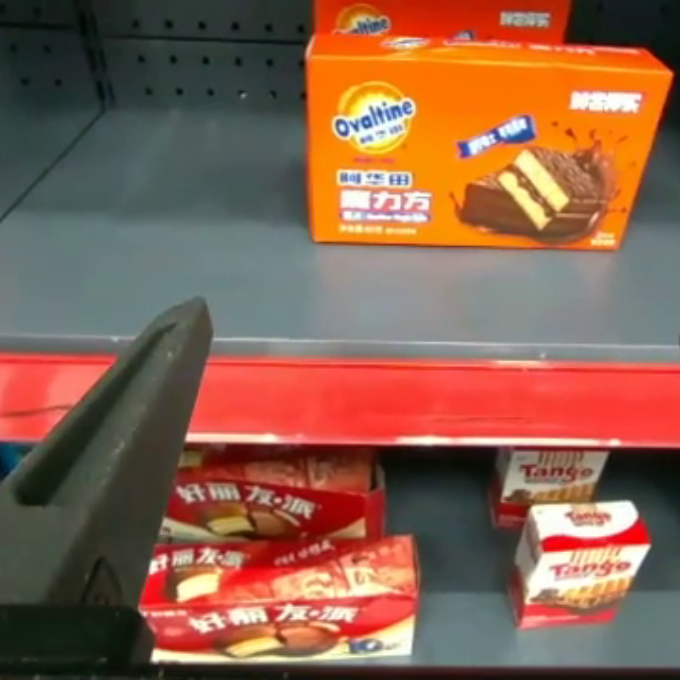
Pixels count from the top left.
how long is the orange box near (482, 138) Answer: Around 7.1 inches long.
To grasp the orange box near (482, 138), what opening width is needed? Answer: 4.2 inches or so.
How far is the orange box near (482, 138) from where the picture was taken? Answer: Its depth is about 12.8 inches.
